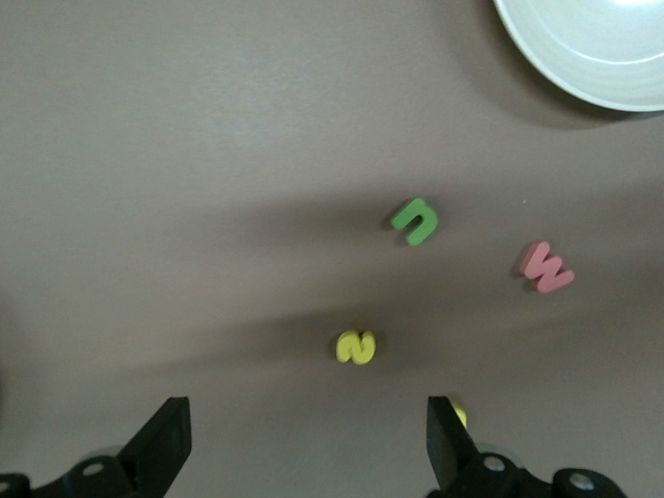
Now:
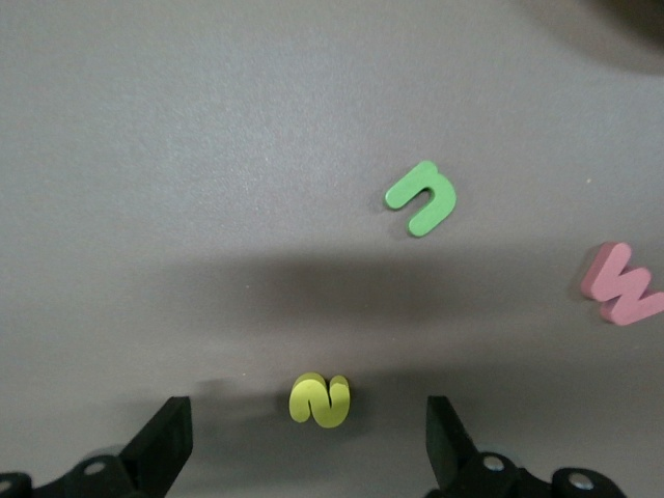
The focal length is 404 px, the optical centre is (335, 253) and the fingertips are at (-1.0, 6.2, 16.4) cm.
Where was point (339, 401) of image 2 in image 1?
[368, 347]
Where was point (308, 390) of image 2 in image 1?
[348, 342]
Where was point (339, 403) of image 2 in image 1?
[368, 348]
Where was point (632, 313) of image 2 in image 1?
[550, 285]
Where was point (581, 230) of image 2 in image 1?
[519, 233]
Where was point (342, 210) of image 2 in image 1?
[363, 227]
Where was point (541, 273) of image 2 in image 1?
[493, 262]
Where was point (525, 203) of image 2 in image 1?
[483, 219]
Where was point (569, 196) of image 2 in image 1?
[511, 212]
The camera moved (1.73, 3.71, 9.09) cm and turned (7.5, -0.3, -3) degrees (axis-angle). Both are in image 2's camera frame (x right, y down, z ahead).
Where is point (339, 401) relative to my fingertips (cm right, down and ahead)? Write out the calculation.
In image 1: (368, 347)
Lens distortion: small
Without the rotation = (368, 347) rotated by (-7.5, 0.3, 3) degrees = (365, 407)
Parallax in x = 365 - 339 = 26 px
Pixels from centre = 365 - 335 = 30 px
Depth = (focal length * move right - pixels from centre * move ahead) / parallax = (404 * 1.73 - 30 * 9.09) / 26 = (698.92 - 272.7) / 26 = 426.22 / 26 = 16.4 cm
Right of the camera = (x - centre x) * depth / focal length = (339 - 335) * 16.4 / 404 = 0.2 cm
Down from the camera = (y - centre y) * depth / focal length = (401 - 253) * 16.4 / 404 = 6.0 cm
Offset = (right, down, depth) - fingertips = (0.2, 6.0, 16.4) - (-1.0, 6.2, 16.4) = (1.2, -0.2, 0.0) cm
Is that point where the fingertips would close? yes
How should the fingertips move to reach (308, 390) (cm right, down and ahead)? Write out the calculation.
In image 1: (348, 342)
Lens distortion: small
Without the rotation = (348, 342) rotated by (-7.5, 0.3, 3) degrees = (344, 400)
Parallax in x = 344 - 308 = 36 px
Pixels from centre = 344 - 335 = 9 px
Depth = (focal length * move right - pixels from centre * move ahead) / parallax = (404 * 1.73 - 9 * 9.09) / 36 = (698.92 - 81.81) / 36 = 617.11 / 36 = 17.1 cm
Right of the camera = (x - centre x) * depth / focal length = (308 - 335) * 17.1 / 404 = -1.1 cm
Down from the camera = (y - centre y) * depth / focal length = (390 - 253) * 17.1 / 404 = 5.8 cm
Offset = (right, down, depth) - fingertips = (-1.1, 5.8, 17.1) - (-1.0, 6.2, 16.4) = (-0.1, -0.4, 0.7) cm
Is that point where the fingertips would close? maybe
